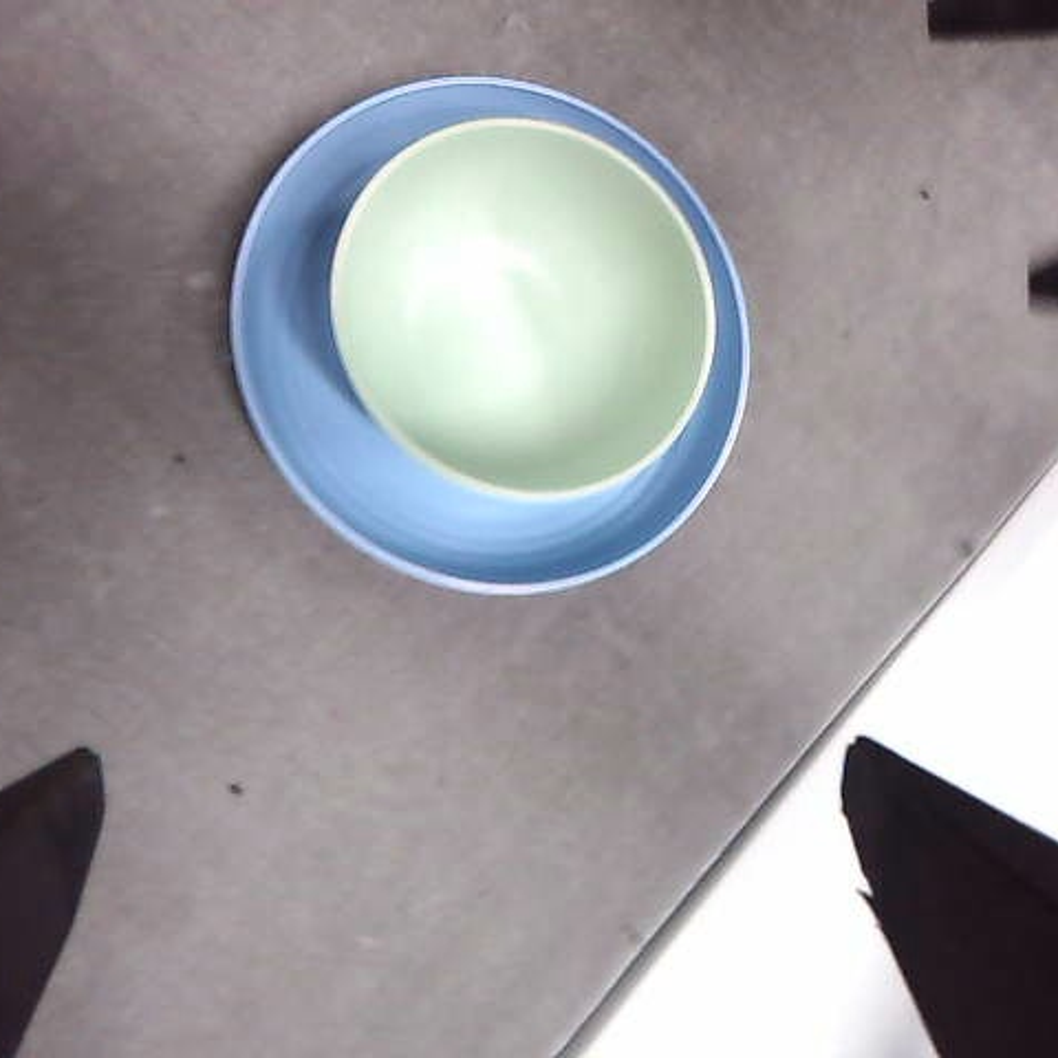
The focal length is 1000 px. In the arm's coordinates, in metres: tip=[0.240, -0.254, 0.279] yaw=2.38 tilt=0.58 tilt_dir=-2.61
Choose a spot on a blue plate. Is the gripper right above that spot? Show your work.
Blue plate: pixel (439, 530)
Spot straight below the gripper: (358, 741)
Gap right in the picture: about 0.028 m
Gap up in the picture: about 0.079 m
Picture right, in the arm's axes = (cos(yaw), sin(yaw)) = (cos(2.38), sin(2.38)) = (-0.724, 0.690)
Picture up, in the arm's axes = (-sin(yaw), cos(yaw)) = (-0.690, -0.724)
Move = gap right * picture right + gap up * picture up = 0.028 * (-0.724, 0.690) + 0.079 * (-0.690, -0.724) = (-0.075, -0.038) m
New position = tip + move = (0.240, -0.254) + (-0.075, -0.038) = (0.165, -0.292) m
Distance to move = sqrt((-0.075)^2 + (-0.038)^2) = 0.084 m
Lined up (within 0.02 m)? 0.084 >= 0.02, so no
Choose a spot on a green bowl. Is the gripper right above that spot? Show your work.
Green bowl: pixel (527, 307)
Spot straight below the gripper: (358, 741)
Gap right in the picture: about 0.063 m
Gap up in the picture: about 0.170 m
Picture right, in the arm's axes = (cos(yaw), sin(yaw)) = (cos(2.38), sin(2.38)) = (-0.724, 0.690)
Picture up, in the arm's axes = (-sin(yaw), cos(yaw)) = (-0.690, -0.724)
Move = gap right * picture right + gap up * picture up = 0.063 * (-0.724, 0.690) + 0.170 * (-0.690, -0.724) = (-0.163, -0.080) m
New position = tip + move = (0.240, -0.254) + (-0.163, -0.080) = (0.077, -0.334) m
Distance to move = sqrt((-0.163)^2 + (-0.080)^2) = 0.182 m
Lined up (within 0.02 m)? 0.182 >= 0.02, so no
